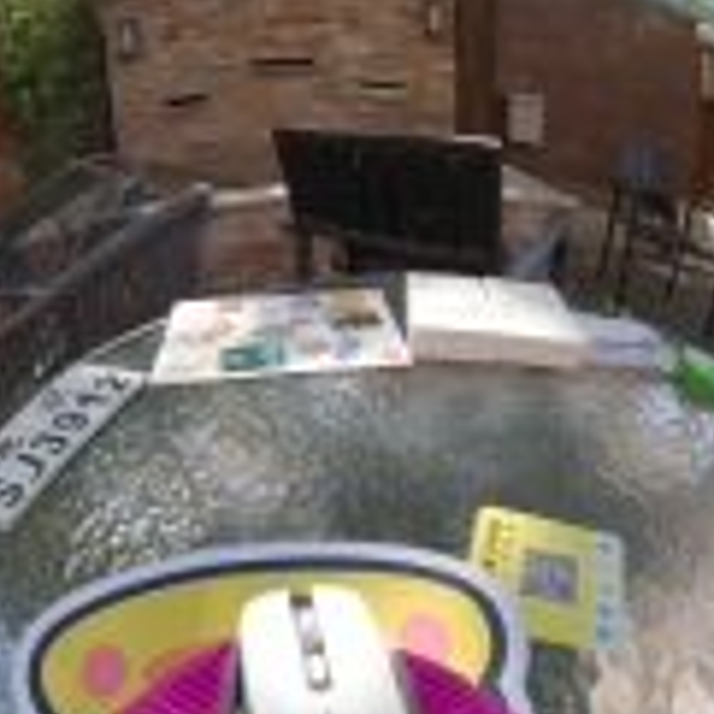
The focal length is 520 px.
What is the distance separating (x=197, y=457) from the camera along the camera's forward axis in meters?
0.32

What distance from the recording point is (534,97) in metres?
3.80

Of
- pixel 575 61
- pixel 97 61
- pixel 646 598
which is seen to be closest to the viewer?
pixel 646 598

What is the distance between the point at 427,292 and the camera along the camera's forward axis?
1.557 feet

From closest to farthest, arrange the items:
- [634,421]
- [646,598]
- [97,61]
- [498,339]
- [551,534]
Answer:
1. [646,598]
2. [551,534]
3. [634,421]
4. [498,339]
5. [97,61]

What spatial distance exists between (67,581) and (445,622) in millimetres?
202

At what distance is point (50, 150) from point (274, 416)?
352.3 centimetres

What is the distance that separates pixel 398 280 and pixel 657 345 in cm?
28.3

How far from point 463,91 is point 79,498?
4.13m

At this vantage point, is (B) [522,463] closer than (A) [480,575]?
No

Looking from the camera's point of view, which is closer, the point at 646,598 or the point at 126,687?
the point at 126,687

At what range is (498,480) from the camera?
306 mm

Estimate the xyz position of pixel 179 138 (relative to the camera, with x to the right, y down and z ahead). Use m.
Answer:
(-1.290, -1.742, 3.562)

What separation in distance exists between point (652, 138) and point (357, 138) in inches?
187.05

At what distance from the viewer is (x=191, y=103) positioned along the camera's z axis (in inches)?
134.98

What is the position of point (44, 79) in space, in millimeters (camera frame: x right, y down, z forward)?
(-1949, -1985, 2556)

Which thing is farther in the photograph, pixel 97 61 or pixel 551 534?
pixel 97 61

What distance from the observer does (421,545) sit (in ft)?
0.86

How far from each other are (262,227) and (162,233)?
1.60 meters

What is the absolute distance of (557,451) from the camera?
1.088ft

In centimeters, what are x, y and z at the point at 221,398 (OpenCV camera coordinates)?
(-10.1, 2.9, 37.6)

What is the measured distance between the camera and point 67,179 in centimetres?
178.1

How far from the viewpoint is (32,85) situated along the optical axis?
2.52m
